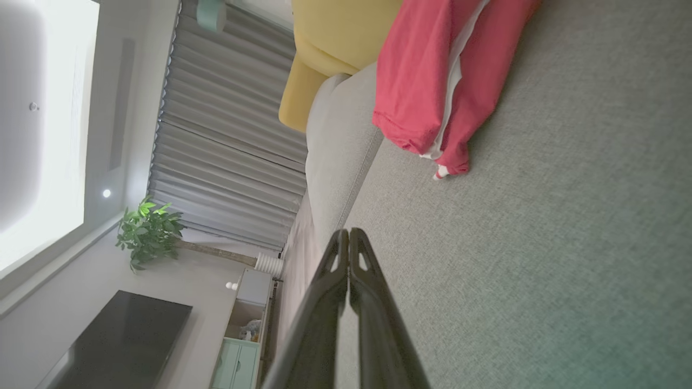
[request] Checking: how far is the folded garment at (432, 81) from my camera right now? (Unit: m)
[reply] I'd estimate 0.186 meters.
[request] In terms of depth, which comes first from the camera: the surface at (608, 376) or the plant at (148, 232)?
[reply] The surface at (608, 376), it seems.
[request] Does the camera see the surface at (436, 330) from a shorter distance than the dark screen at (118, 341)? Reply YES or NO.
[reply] YES
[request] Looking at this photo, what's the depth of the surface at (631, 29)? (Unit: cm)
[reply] Depth: 11.6 centimeters.
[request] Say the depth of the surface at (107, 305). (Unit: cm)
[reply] Maybe 235.0 centimeters.
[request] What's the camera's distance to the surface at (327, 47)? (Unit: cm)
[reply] The camera is 125.4 centimeters from the surface at (327, 47).
